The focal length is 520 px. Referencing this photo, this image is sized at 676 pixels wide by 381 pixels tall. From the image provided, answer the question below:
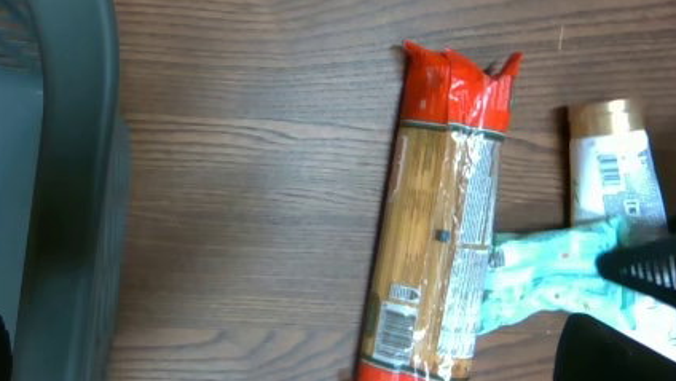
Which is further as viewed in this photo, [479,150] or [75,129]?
[479,150]

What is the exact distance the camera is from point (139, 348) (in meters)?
0.39

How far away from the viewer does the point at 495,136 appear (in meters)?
0.39

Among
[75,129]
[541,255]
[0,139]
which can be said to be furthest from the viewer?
[541,255]

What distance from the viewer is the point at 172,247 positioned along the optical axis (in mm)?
385

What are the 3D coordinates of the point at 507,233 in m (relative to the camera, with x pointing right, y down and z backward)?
(0.131, 0.033, -0.425)

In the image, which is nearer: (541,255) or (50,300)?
(50,300)

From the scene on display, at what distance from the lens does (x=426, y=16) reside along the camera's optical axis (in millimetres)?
411

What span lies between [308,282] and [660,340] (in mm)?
271

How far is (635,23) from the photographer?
0.45 meters

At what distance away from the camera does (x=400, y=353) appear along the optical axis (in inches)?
15.56

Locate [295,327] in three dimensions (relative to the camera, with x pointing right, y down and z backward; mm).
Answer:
(-34, 106, -409)

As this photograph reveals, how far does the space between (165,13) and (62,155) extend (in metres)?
0.28

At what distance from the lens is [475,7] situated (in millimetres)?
419

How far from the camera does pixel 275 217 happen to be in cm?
39.9

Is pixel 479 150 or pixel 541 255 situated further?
pixel 541 255

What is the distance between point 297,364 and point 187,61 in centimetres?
24.9

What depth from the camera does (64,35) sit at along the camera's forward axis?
0.391ft

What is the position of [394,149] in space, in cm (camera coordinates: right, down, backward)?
(4.3, -3.3, -41.4)

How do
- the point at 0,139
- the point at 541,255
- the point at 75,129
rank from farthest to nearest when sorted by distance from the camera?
1. the point at 541,255
2. the point at 0,139
3. the point at 75,129

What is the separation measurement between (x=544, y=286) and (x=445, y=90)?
16.7cm

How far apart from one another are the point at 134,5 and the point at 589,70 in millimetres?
365

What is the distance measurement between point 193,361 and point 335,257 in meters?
0.14
